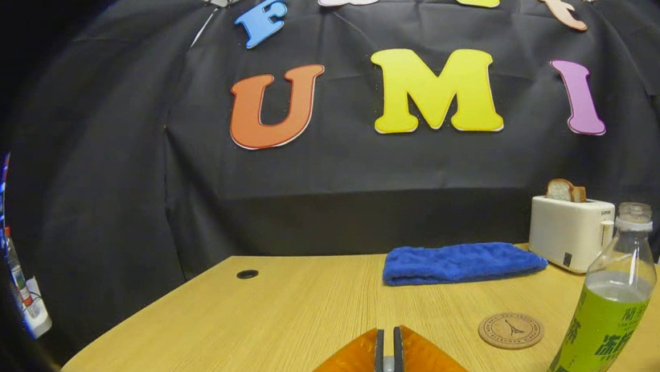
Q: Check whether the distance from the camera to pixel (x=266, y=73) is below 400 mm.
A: No
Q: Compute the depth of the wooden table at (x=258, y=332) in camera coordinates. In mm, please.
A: Roughly 288 mm
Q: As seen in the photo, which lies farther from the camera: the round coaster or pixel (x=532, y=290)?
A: Pixel (x=532, y=290)
